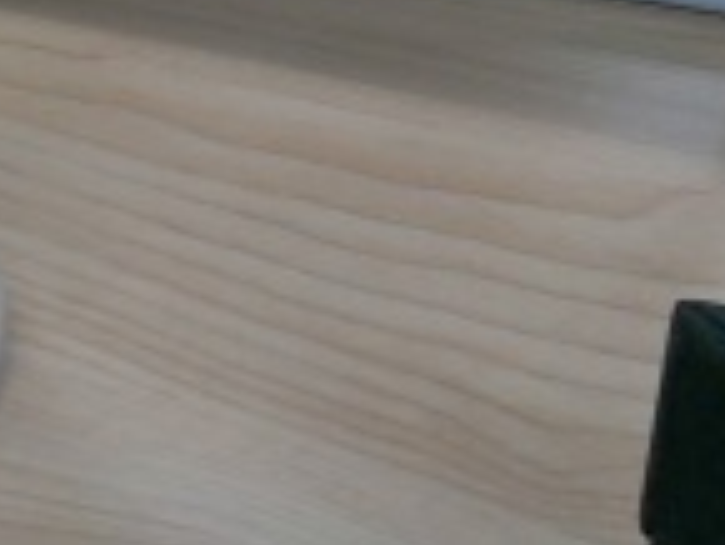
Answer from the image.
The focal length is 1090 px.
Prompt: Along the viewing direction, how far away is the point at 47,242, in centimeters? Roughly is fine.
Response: The depth is 22 cm.

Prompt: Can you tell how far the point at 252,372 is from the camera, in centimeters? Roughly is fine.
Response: Close to 20 cm.

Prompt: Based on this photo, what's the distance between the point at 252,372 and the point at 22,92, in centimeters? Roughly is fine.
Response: That's roughly 10 cm.

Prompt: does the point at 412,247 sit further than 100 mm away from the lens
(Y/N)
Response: Y.

